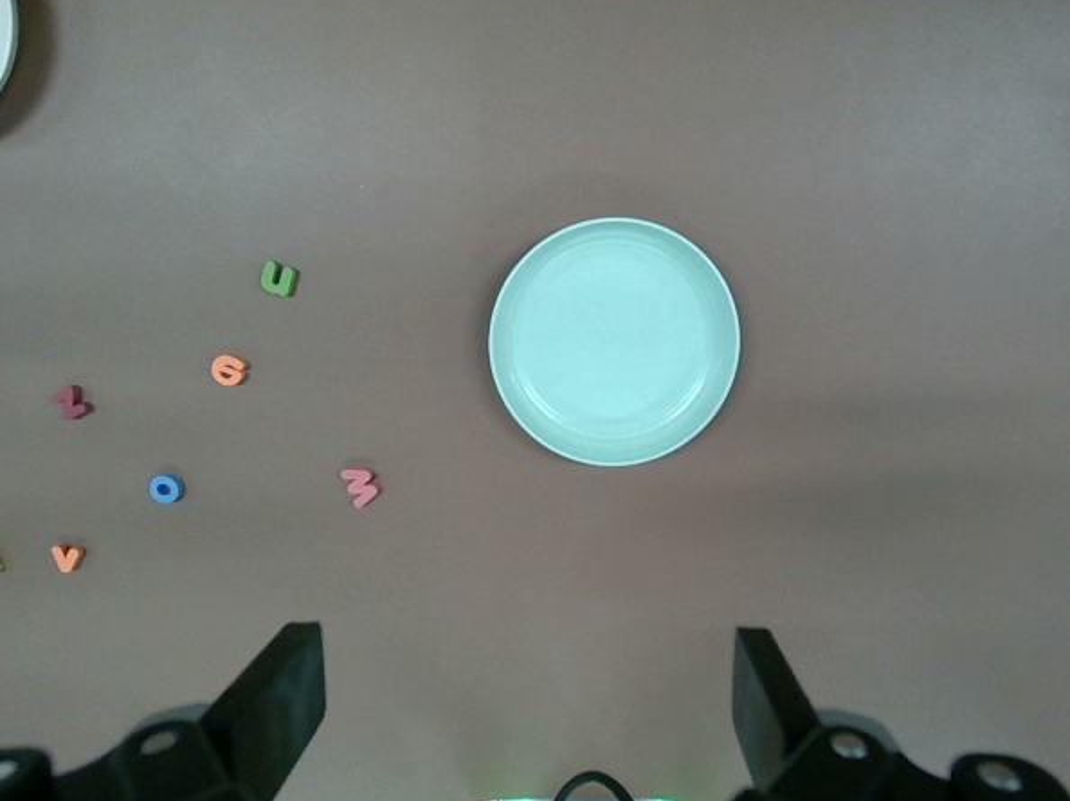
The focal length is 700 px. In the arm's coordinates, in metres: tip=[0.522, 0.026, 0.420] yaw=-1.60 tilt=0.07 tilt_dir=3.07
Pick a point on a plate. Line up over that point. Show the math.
Plate: at (615, 332)
Where the gripper would land: (564, 366)
Gap right in the picture: about 0.042 m
Gap up in the picture: about 0.027 m
Picture right, in the arm's axes = (cos(yaw), sin(yaw)) = (cos(-1.60), sin(-1.60)) = (-0.029, -1.000)
Picture up, in the arm's axes = (-sin(yaw), cos(yaw)) = (1.000, -0.029)
Move = gap right * picture right + gap up * picture up = 0.042 * (-0.029, -1.000) + 0.027 * (1.000, -0.029) = (0.026, -0.043) m
New position = tip + move = (0.522, 0.026) + (0.026, -0.043) = (0.548, -0.017) m
Distance to move = sqrt(0.026^2 + (-0.043)^2) = 0.050 m
Lined up to begin with (within 0.02 m)? 0.050 >= 0.02, so no
